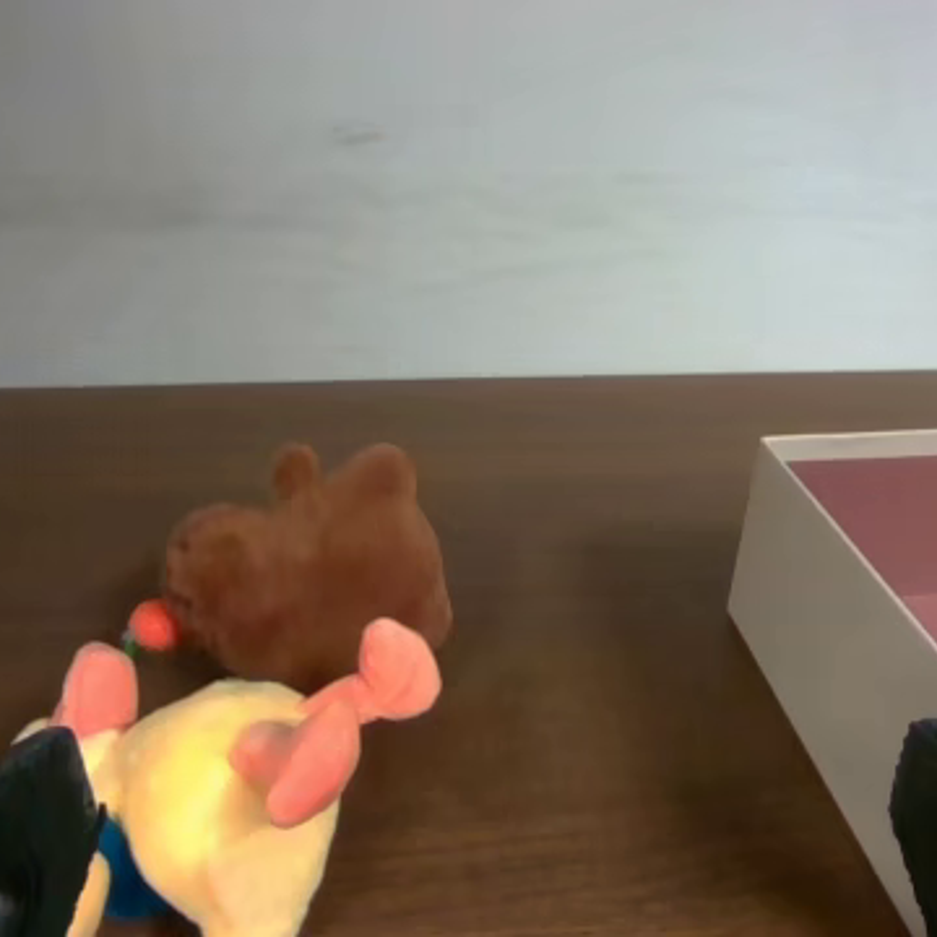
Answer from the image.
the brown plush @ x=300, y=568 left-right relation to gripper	left
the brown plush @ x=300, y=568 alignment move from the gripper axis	7.7 cm left, then 10.4 cm down
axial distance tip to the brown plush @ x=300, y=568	20.3 cm
